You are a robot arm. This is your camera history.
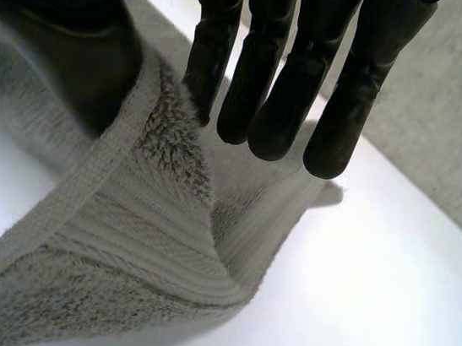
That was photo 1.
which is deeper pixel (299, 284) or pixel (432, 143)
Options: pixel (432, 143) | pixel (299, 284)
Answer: pixel (432, 143)
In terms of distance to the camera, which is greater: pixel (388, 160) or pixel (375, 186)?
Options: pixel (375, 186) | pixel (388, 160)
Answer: pixel (388, 160)
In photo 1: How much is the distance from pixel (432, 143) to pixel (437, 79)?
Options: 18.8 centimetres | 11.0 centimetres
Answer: 11.0 centimetres
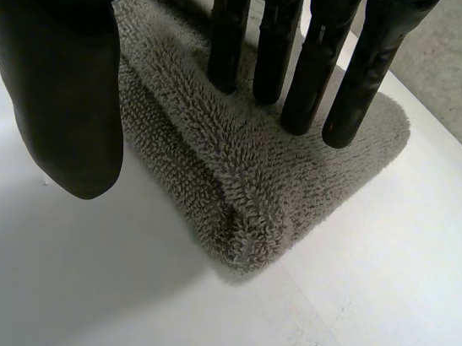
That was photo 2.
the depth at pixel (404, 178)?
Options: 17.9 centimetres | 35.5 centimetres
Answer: 35.5 centimetres
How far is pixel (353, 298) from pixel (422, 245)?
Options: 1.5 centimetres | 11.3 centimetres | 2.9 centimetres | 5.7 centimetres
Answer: 11.3 centimetres
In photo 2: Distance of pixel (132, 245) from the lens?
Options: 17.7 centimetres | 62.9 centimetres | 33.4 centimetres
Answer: 17.7 centimetres
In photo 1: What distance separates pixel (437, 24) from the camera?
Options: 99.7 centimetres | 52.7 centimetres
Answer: 52.7 centimetres
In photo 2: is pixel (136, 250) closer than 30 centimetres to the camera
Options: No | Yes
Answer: Yes
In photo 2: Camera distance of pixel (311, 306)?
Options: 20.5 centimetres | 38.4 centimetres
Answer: 20.5 centimetres
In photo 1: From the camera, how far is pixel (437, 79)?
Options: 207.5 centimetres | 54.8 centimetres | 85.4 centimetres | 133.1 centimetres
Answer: 54.8 centimetres
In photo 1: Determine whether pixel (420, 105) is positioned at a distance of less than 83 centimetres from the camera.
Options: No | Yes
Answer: Yes
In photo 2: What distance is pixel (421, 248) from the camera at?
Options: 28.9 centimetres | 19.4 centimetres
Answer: 28.9 centimetres
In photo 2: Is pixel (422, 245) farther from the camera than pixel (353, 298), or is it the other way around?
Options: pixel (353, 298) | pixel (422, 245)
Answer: pixel (422, 245)
